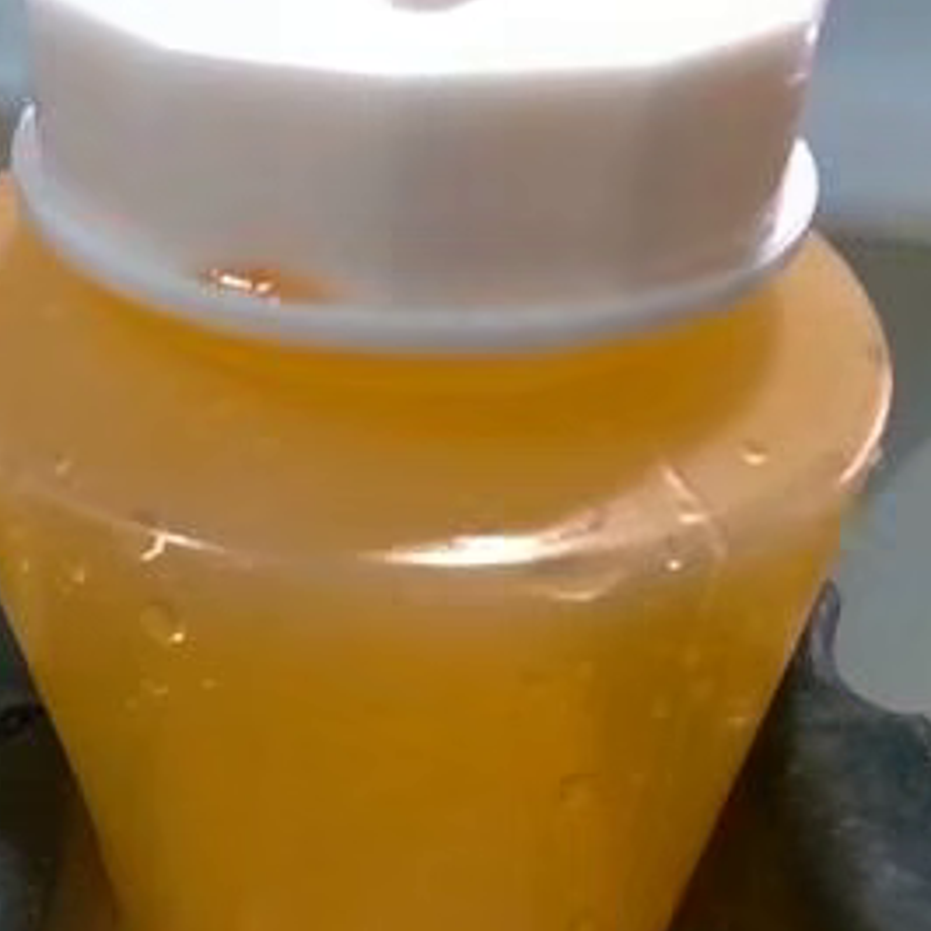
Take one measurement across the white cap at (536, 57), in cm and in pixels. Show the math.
True size ≈ 3.4 cm
Opposite edges: (33, 57), (810, 57)
Size in the image = 810 - 33 = 777 px
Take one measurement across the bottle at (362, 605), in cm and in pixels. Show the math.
True size ≈ 3.8 cm
Opposite edges: (30, 654), (837, 536)
Size in the image = √((837 - 30)² + (654 - 536)²) = 816 px
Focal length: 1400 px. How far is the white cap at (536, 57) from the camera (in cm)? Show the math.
Depth = focal length · true size / size in the image = 1400 · 3.4 / 777 = 6.1 cm
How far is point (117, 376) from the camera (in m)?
0.062
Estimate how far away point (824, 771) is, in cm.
6.7
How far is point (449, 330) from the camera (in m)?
0.057
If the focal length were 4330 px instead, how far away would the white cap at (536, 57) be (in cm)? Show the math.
Depth = focal length · true size / size in the image = 4330 · 3.4 / 777 = 18.9 cm
